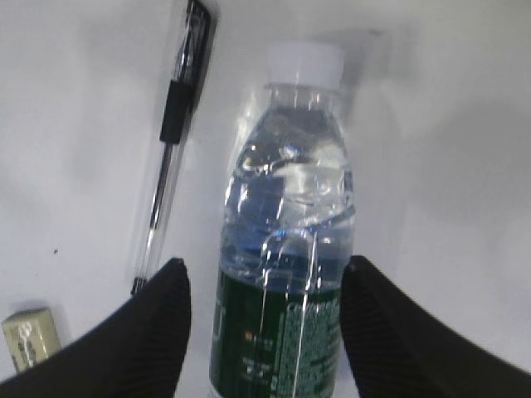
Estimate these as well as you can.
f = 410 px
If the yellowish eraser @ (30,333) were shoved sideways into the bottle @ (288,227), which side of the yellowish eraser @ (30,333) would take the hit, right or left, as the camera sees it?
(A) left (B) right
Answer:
B
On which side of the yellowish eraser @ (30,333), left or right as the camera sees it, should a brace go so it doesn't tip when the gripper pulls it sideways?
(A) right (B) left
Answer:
A
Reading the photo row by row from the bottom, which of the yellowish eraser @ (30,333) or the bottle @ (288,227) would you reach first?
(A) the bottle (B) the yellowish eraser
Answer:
B
